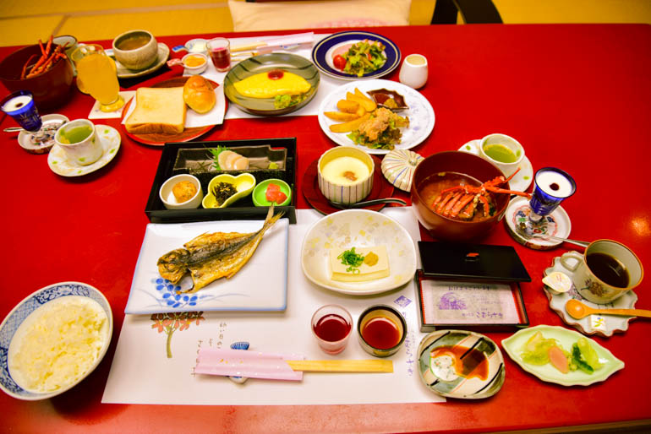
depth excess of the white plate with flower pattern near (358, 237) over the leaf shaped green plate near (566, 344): 10.5 centimeters
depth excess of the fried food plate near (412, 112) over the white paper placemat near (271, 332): 23.8 centimeters
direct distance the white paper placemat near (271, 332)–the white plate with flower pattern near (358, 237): 17.6 centimeters
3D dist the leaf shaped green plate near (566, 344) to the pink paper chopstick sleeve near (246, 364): 36.7 centimeters
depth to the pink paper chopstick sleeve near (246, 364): 49.3 centimeters
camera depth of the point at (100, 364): 51.1 centimeters
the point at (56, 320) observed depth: 51.9 centimeters
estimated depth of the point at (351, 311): 53.8 centimeters
